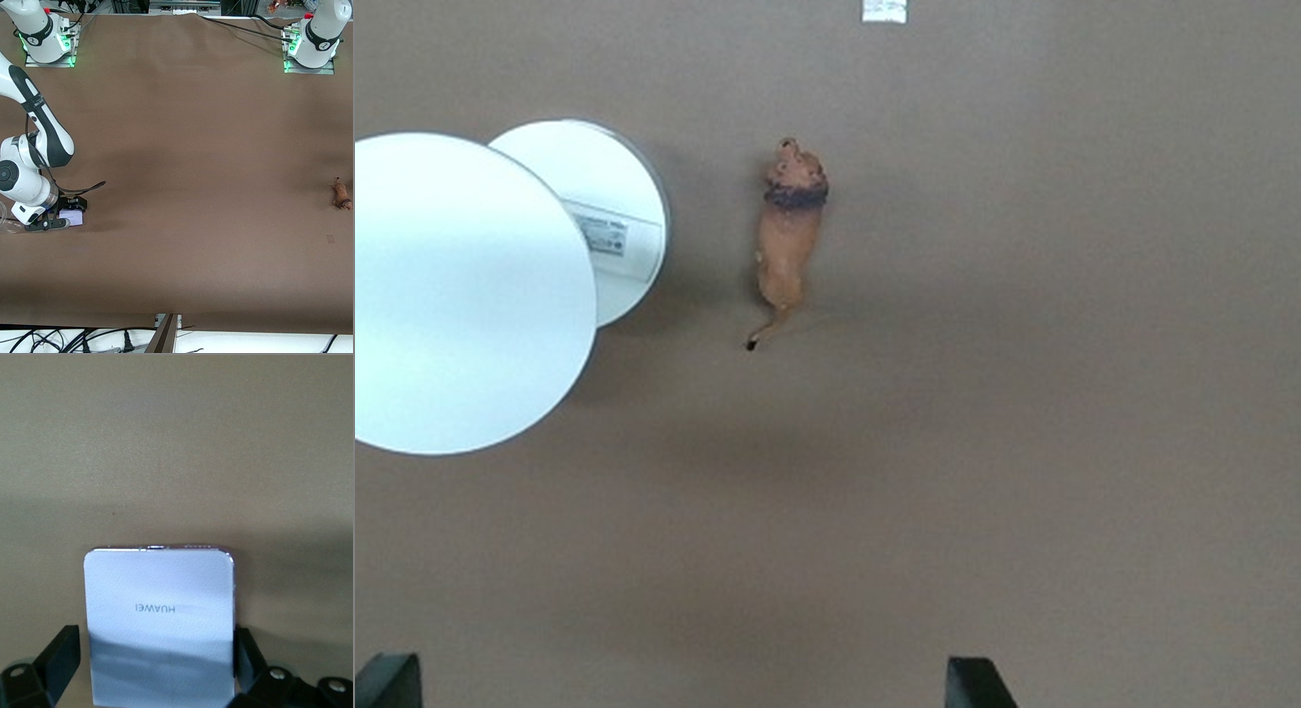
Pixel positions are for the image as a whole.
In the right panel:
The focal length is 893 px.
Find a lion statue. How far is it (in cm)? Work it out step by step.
Pixel: (792, 239)
Endpoints: (756, 240), (813, 250)
Size in pixels = √((813 − 756)² + (250 − 240)²) = 58 px
Physical size ≈ 3.1 cm
Distance from the camera = focal length × physical size ÷ size in pixels = 893 × 3.1 ÷ 58 = 47.7 cm
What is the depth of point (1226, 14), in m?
0.49
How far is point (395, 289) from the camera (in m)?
0.31
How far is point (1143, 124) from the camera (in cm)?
51.0
